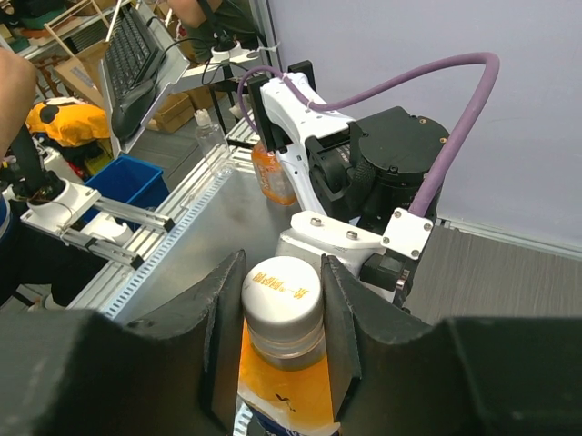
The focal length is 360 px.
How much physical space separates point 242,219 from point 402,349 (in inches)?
32.03

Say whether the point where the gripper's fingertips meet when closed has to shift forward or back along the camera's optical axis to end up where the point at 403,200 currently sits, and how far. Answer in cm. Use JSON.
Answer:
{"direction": "forward", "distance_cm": 6.8}

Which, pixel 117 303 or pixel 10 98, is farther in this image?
pixel 117 303

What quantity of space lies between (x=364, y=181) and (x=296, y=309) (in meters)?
0.13

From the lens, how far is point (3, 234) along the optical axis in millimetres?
913

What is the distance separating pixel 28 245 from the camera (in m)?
1.01

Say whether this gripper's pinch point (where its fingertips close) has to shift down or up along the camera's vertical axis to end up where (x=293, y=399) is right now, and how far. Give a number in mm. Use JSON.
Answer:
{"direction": "down", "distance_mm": 53}

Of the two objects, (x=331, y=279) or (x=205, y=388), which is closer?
(x=205, y=388)

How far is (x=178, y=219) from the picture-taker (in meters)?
0.88

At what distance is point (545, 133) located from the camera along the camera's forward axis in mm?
583

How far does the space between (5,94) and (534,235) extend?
106.5 cm

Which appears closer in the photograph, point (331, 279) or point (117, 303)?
point (331, 279)

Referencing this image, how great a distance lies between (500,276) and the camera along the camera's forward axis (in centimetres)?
64.7

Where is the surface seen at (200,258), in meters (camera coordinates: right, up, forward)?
(-0.205, -0.091, 0.794)

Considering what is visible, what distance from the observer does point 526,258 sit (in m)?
0.66

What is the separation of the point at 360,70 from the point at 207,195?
0.49 meters

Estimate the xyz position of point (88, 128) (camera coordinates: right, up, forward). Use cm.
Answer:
(-126.2, 55.2, 218.6)

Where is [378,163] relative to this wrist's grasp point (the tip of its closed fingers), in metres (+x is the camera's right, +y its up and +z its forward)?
(0.054, 0.050, 0.060)

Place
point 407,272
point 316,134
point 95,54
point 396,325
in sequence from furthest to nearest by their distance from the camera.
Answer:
point 95,54 > point 316,134 > point 407,272 > point 396,325

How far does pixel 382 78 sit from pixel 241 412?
2.049 ft

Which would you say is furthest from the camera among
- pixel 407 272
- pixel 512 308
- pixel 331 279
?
pixel 512 308

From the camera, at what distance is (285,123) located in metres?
0.42

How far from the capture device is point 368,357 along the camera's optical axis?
0.214 ft

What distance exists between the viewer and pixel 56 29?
2.68 m

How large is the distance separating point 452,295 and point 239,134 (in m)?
0.75

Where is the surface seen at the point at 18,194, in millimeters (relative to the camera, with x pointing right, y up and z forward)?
(-667, 55, 859)

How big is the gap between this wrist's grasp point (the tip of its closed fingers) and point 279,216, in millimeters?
685
